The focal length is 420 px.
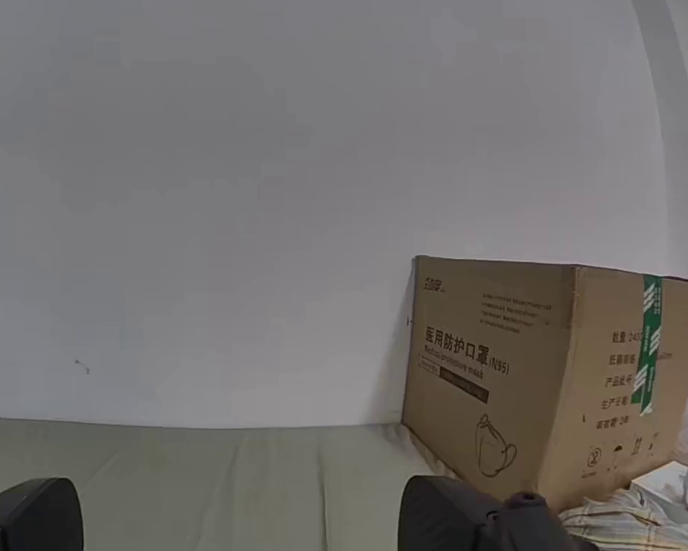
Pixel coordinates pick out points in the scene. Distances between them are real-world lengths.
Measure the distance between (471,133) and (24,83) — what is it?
1.322m

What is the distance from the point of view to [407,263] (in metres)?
1.222

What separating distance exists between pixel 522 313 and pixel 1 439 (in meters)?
1.213

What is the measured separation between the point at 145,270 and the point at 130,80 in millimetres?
524

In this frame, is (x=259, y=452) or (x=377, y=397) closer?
(x=259, y=452)

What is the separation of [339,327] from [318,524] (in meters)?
0.583

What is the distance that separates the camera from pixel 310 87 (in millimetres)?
1106

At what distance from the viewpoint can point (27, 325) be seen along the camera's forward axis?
2.904 feet

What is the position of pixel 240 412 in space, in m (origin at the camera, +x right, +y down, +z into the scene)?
(-0.273, 0.376, 1.087)

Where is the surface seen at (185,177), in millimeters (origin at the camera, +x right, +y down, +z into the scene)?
(-397, -260, 1013)

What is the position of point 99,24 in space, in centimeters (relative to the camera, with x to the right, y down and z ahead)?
(-63.3, -72.9, 90.7)

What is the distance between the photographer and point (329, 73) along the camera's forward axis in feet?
3.674

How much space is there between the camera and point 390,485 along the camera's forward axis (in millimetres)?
836

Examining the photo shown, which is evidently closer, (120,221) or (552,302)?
(552,302)

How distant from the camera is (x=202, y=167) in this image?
1026 millimetres

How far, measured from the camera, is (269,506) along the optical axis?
0.705 metres

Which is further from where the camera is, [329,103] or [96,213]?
[329,103]

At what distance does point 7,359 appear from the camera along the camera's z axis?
86.4 cm

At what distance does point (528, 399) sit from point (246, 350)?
70.4 cm

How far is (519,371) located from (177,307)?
817mm

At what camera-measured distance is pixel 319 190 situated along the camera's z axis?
3.698 ft
